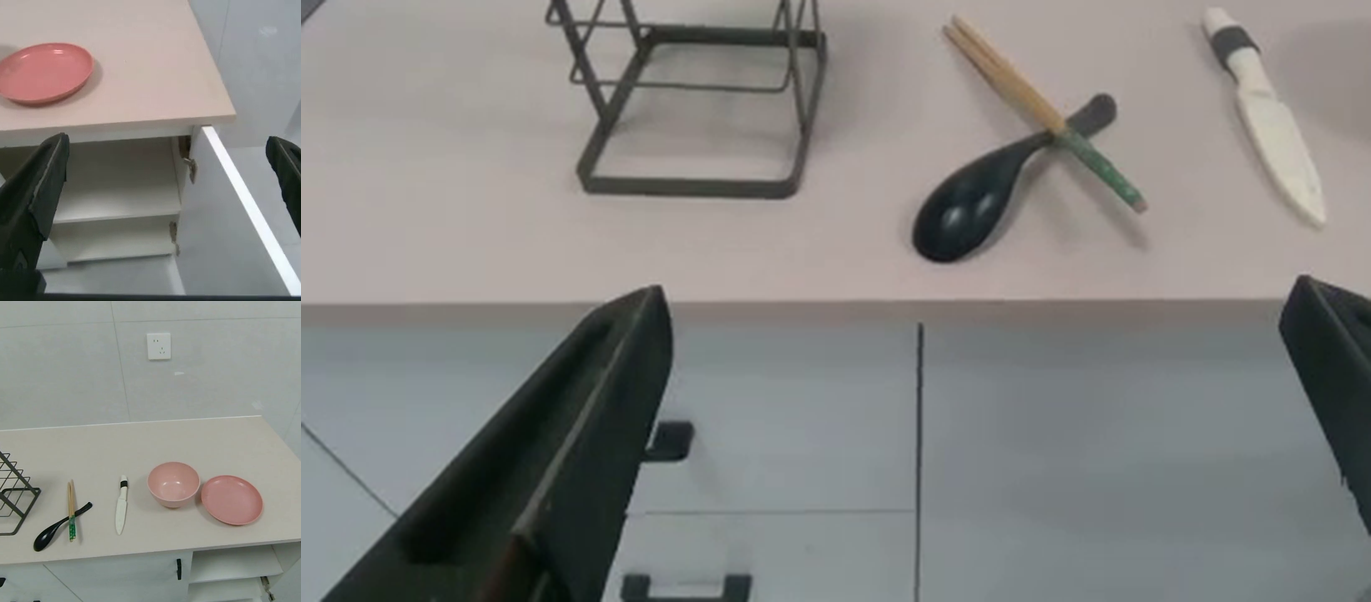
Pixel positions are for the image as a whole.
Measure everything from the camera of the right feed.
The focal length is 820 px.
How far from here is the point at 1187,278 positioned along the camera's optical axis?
38.5 cm

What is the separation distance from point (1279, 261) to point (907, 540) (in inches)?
13.55

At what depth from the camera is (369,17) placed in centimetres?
60.1

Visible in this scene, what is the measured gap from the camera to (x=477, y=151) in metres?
0.486

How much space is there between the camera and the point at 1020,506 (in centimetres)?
56.5

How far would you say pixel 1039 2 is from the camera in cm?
58.7

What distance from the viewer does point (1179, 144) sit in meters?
0.462

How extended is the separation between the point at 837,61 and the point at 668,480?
29.5 centimetres

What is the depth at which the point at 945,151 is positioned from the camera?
1.515 feet

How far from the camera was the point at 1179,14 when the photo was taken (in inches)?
22.54

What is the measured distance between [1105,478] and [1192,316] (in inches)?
7.36

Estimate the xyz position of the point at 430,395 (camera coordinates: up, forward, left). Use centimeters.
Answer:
(-5.5, 49.0, 23.1)

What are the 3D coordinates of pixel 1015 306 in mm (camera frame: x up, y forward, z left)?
(-3, 383, -85)

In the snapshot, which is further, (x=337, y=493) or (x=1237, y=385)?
(x=337, y=493)

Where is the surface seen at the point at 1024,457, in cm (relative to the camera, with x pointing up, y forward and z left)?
(-10.1, 51.4, -12.1)

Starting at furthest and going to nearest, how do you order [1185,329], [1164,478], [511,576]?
1. [1164,478]
2. [1185,329]
3. [511,576]

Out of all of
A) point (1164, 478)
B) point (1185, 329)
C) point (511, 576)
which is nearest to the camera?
point (511, 576)

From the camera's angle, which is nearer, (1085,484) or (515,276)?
(515,276)

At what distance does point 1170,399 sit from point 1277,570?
0.302 meters

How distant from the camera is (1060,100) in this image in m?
0.497

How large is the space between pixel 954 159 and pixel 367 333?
322 mm

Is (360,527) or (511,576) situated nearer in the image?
(511,576)

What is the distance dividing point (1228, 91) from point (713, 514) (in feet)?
1.461
